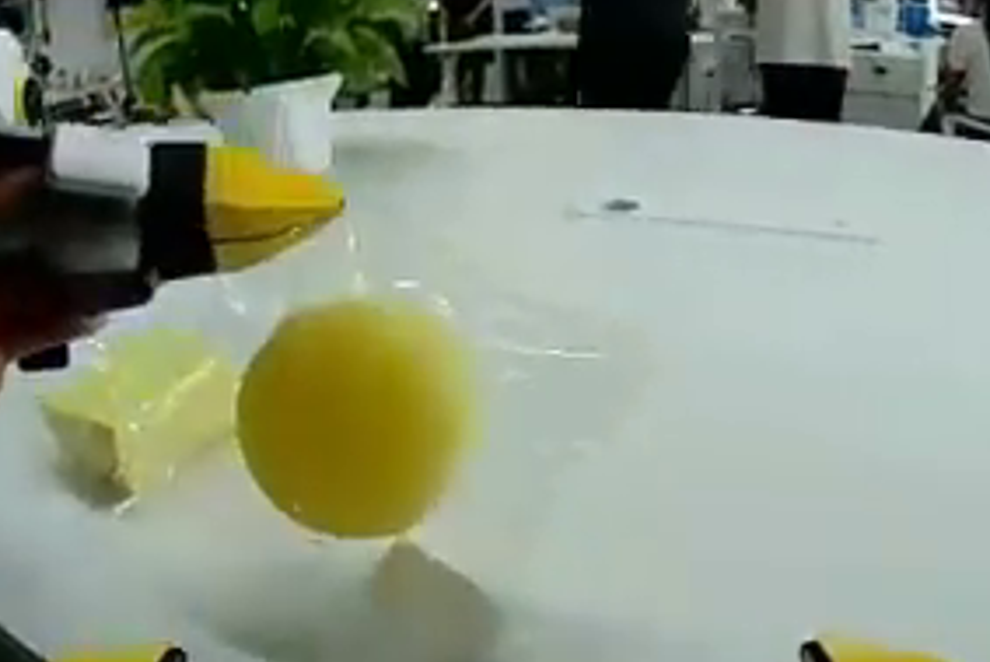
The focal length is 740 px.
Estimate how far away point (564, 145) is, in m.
0.942
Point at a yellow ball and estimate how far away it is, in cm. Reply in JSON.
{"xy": [355, 422], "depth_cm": 22.7}
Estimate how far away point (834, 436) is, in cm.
32.9
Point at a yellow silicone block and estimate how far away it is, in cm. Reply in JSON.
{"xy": [145, 411], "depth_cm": 31.9}
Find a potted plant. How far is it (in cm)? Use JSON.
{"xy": [253, 36], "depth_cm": 77.2}
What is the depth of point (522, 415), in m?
0.370
